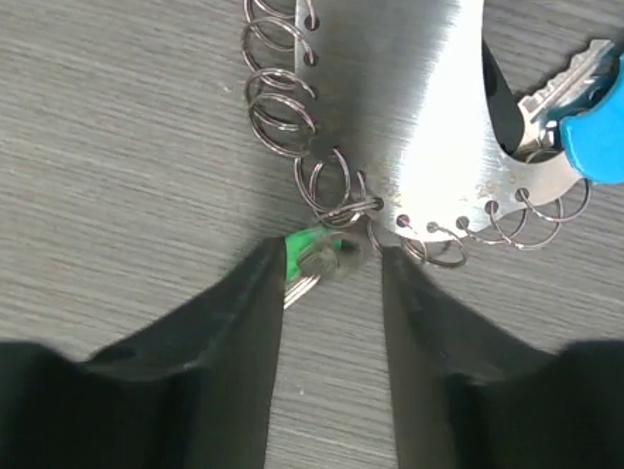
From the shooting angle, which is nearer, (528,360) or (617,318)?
(528,360)

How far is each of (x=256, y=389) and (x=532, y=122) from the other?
11.2 cm

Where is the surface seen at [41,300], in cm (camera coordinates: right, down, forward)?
(-9.3, 2.2, 19.6)

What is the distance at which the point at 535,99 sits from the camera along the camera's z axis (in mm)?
160

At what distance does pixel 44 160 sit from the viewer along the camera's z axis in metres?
0.18

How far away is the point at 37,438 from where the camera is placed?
0.04 meters

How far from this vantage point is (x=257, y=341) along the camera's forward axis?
0.12 m

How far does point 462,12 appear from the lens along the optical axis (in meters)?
0.15

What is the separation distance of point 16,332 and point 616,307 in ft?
0.69

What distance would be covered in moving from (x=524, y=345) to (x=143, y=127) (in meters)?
0.13

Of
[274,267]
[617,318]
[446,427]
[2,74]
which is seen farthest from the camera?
[617,318]

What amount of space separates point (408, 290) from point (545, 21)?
98 mm

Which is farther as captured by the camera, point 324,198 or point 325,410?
point 325,410

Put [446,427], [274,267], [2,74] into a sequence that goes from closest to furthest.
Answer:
[446,427] → [274,267] → [2,74]

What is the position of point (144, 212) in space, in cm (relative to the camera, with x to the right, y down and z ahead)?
(-5.4, -0.7, 18.1)

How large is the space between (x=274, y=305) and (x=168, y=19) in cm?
8.7

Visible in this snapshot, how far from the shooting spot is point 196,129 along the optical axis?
0.17 metres

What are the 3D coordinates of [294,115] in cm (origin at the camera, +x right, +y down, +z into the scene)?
(-0.5, -3.6, 16.7)

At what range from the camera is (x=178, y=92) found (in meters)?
0.17

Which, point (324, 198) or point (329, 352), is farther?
point (329, 352)

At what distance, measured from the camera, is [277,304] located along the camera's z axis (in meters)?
0.15

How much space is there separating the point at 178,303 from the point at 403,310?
103 mm

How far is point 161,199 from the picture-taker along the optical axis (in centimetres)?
18.0
